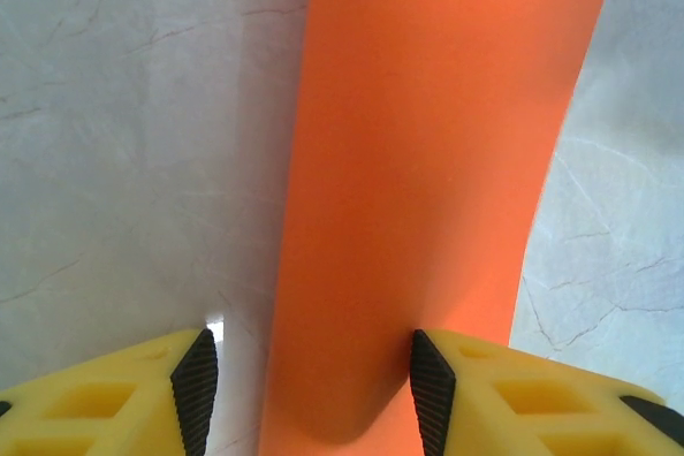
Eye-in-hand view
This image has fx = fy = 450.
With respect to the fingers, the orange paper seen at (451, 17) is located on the right.
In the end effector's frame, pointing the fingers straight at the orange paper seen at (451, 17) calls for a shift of 2.9 cm to the right and 6.2 cm up.
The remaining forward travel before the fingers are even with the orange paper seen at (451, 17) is 3.1 cm.
